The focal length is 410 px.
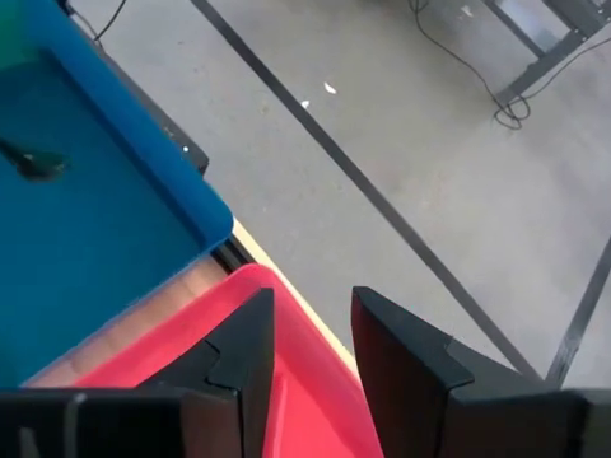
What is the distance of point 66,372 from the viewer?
0.869 feet

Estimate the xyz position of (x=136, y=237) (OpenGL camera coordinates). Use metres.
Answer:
(-0.134, -0.007, -0.319)

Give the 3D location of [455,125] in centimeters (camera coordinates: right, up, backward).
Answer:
(72.3, 50.4, -205.0)

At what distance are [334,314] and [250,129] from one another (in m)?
0.730

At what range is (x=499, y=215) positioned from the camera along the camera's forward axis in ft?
6.287

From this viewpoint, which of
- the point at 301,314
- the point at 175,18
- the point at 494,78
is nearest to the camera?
the point at 301,314

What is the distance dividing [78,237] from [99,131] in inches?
3.88

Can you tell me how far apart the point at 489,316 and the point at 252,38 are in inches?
57.72

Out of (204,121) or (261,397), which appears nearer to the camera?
(261,397)

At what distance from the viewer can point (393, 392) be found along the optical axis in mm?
78

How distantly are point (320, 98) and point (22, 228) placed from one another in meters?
1.560

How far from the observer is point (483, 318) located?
161.6cm

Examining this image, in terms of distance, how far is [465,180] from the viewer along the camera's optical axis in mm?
1916

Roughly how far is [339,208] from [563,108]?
1.895 meters

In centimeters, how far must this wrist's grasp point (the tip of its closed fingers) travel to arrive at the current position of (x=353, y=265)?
136.9

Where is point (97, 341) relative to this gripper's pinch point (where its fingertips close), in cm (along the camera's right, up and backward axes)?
(-15.0, -6.0, -17.0)

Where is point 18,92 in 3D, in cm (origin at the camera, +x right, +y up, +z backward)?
(-23.9, 11.4, -32.6)

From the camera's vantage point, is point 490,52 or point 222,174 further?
point 490,52

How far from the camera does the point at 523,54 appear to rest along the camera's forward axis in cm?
265.5

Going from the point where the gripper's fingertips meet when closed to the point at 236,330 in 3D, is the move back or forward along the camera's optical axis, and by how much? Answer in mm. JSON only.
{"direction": "back", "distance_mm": 33}

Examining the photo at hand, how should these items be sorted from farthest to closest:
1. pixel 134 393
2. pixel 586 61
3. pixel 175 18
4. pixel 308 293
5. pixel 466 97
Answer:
pixel 586 61 → pixel 466 97 → pixel 175 18 → pixel 308 293 → pixel 134 393

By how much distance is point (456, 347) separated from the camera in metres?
0.073

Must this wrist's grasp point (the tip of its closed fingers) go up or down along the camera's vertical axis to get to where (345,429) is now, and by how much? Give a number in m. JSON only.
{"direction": "down", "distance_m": 0.134}

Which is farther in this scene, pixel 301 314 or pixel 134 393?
pixel 301 314

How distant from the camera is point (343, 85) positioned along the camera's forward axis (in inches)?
71.68

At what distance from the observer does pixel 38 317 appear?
270 mm

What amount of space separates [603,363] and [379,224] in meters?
1.163
